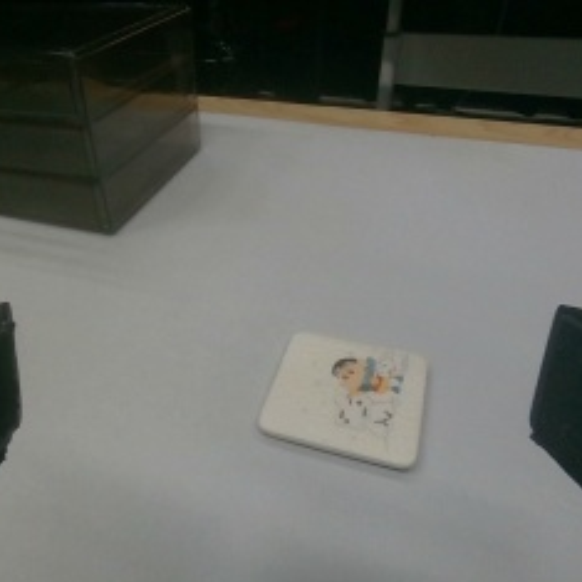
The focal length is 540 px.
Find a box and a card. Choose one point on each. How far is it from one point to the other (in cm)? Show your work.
Box: at (11, 110), depth ~ 30.2 cm
Card: at (345, 397), depth ~ 21.3 cm
Offset in the image plane ~ 22.1 cm
Depth offset = 30.2 - 21.3 = 8.9 cm
Total distance = sqrt(offset in the image plane**2 + depth offset**2) = sqrt(22.1**2 + 8.9**2) = 23.8 cm
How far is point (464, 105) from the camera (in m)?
1.679
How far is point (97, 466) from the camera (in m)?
0.201
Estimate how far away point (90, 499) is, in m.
0.191
